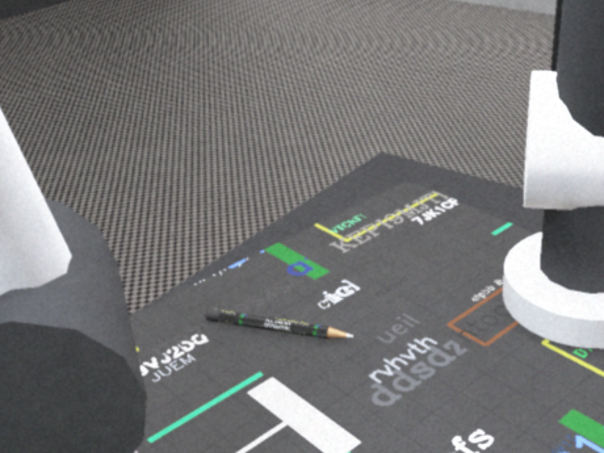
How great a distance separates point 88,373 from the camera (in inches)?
13.13

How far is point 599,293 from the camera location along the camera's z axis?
1.975ft

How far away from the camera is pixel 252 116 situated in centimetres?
284.9

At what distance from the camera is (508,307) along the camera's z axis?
2.108 feet

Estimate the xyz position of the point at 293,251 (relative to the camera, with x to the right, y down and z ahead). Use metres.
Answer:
(-0.007, 0.024, 0.759)

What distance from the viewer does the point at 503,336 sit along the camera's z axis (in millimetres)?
622

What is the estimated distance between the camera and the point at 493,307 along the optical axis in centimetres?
65.6

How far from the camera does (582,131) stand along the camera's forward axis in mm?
537

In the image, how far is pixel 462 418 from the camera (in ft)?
1.80

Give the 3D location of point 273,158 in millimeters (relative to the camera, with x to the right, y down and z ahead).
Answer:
(-84, -211, 2540)

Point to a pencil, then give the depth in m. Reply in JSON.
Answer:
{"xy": [273, 324], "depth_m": 0.650}
